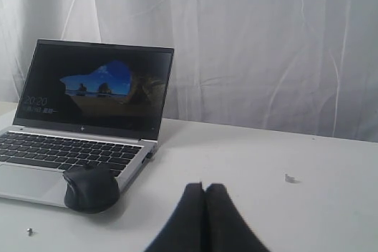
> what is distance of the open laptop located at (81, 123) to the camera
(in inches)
about 26.9in
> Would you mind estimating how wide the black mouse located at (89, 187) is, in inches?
about 2.7in
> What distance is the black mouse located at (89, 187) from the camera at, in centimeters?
about 45.6cm
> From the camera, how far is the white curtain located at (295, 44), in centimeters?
about 76.8cm
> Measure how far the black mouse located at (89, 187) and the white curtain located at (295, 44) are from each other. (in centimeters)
about 52.9cm
